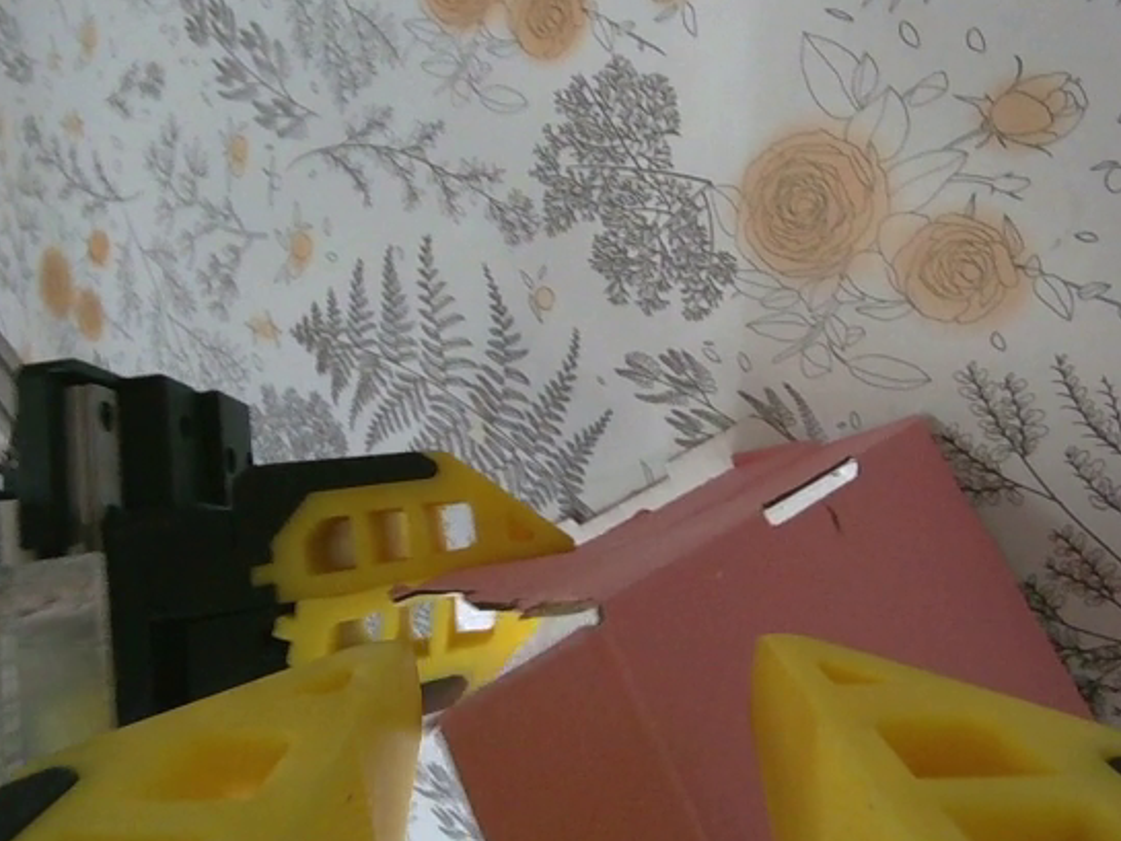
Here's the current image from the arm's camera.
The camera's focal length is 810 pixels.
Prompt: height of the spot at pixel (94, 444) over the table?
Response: 14 cm.

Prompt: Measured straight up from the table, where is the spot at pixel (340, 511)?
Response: 12 cm.

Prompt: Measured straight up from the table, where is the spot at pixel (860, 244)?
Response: 0 cm.

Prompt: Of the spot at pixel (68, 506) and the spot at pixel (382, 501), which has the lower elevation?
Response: The spot at pixel (382, 501).

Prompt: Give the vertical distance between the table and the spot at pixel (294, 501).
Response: 12 cm.

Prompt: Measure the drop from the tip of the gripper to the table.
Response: 14 cm.

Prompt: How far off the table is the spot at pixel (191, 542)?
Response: 14 cm.

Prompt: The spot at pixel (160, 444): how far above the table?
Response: 13 cm.

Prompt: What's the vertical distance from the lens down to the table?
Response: 22 cm.

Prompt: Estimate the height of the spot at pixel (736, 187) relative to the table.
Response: 0 cm.

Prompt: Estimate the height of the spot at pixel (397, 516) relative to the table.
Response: 11 cm.

